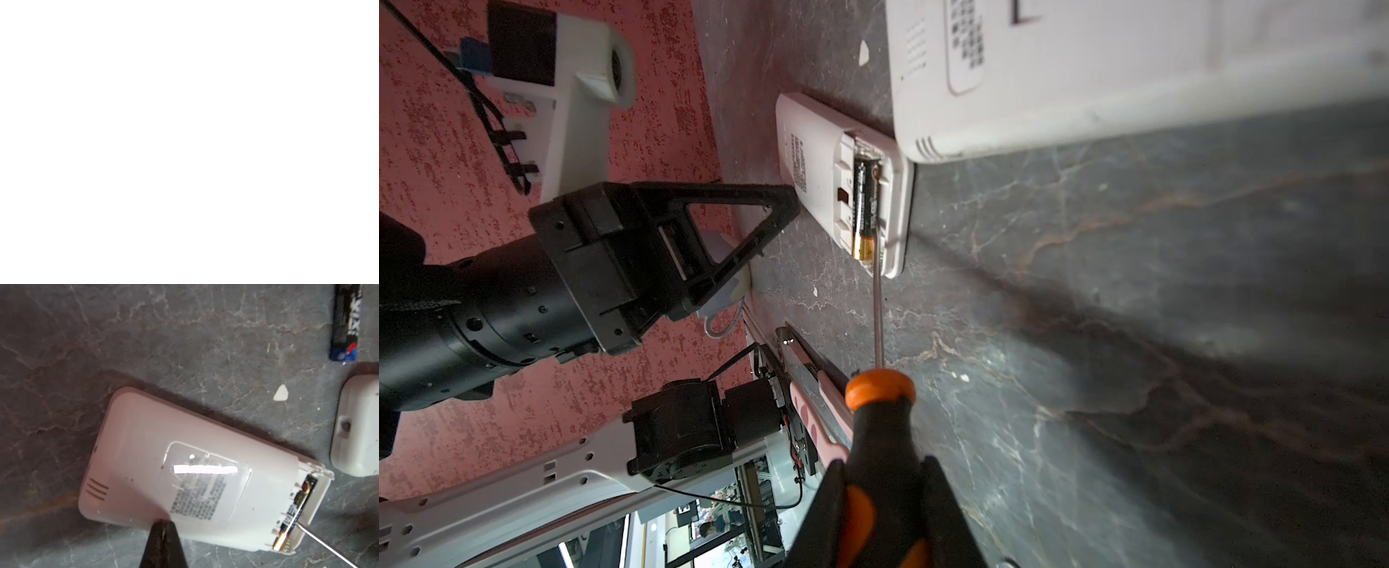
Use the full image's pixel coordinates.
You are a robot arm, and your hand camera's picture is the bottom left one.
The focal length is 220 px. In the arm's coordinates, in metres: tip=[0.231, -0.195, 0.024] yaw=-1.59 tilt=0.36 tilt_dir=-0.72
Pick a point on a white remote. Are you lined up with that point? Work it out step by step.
White remote: at (156, 473)
Spot straight below the gripper: (152, 511)
Error right in the image ≈ -0.002 m
Error up in the image ≈ 0.027 m
Image right, in the arm's axes = (cos(yaw), sin(yaw)) = (cos(-1.59), sin(-1.59)) = (-0.019, -1.000)
Image up, in the arm's axes = (-sin(yaw), cos(yaw)) = (1.000, -0.019)
Move = error right · image right + error up · image up = -0.002 · (-0.019, -1.000) + 0.027 · (1.000, -0.019) = (0.027, 0.001) m
Target = tip + move = (0.231, -0.195) + (0.027, 0.001) = (0.258, -0.194) m
Length of the move = √(0.027² + 0.001²) = 0.027 m
Lined up (within 0.02 m)? 0.027 ≥ 0.02, so no
